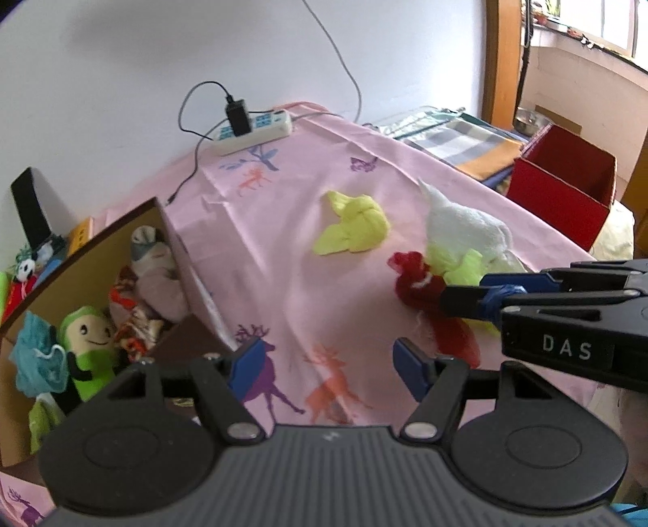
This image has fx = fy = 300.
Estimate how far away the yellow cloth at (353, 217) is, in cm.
33.2
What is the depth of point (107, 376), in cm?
22.5
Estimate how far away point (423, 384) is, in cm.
9.6
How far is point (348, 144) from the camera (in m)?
0.498
